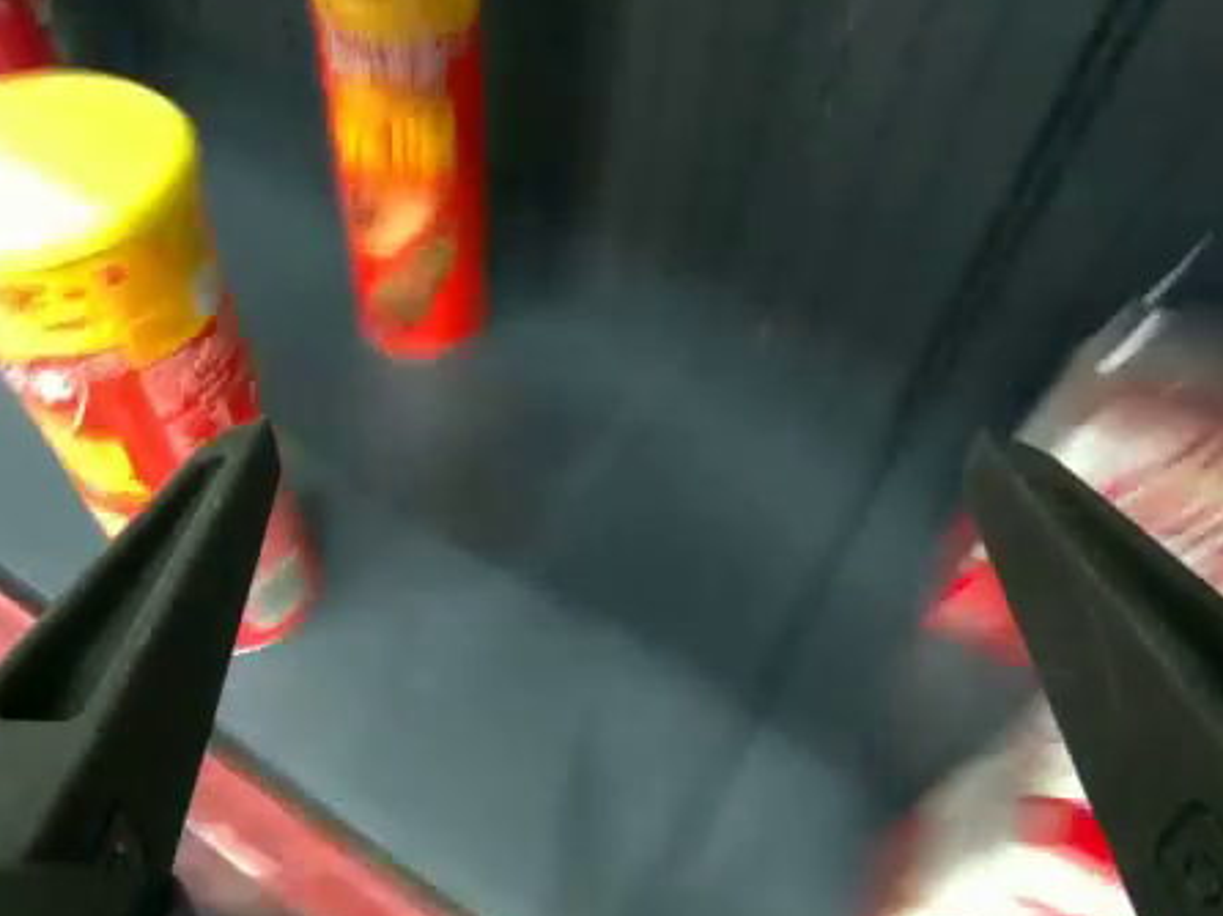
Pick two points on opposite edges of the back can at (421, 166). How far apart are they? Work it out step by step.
Real size ≈ 6.8 cm
Edges: (335, 171), (486, 164)
Size in the image = √((486 - 335)² + (171 - 164)²) = 151 px
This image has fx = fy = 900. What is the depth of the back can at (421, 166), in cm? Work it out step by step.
Distance = focal length × real size / size in the image = 900 × 6.8 / 151 = 40.5 cm
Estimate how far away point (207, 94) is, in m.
0.562
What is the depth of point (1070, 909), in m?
0.220
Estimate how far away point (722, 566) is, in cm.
40.1
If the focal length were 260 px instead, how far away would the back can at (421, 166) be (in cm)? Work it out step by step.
Distance = focal length × real size / size in the image = 260 × 6.8 / 151 = 11.7 cm
